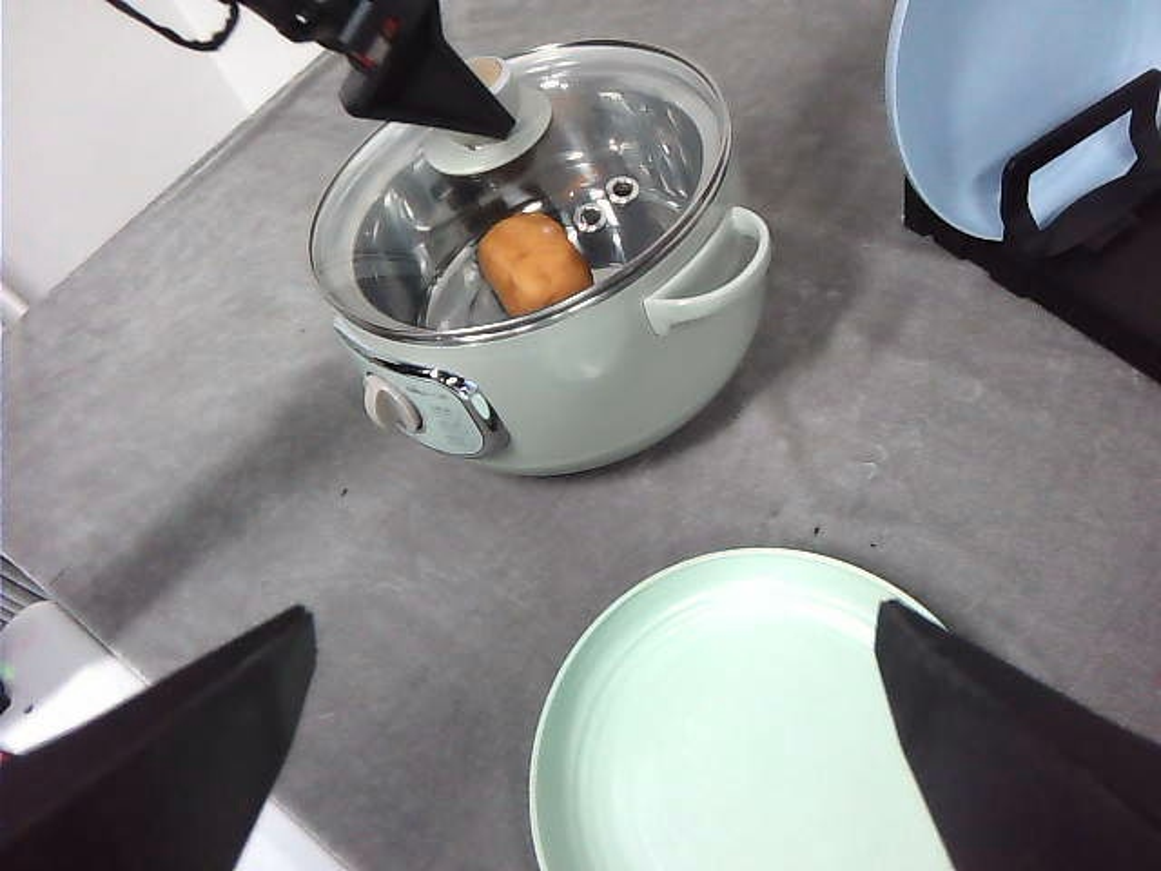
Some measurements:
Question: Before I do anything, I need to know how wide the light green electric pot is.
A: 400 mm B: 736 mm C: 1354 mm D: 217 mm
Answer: D

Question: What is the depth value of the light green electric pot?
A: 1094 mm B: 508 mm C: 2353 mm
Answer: B

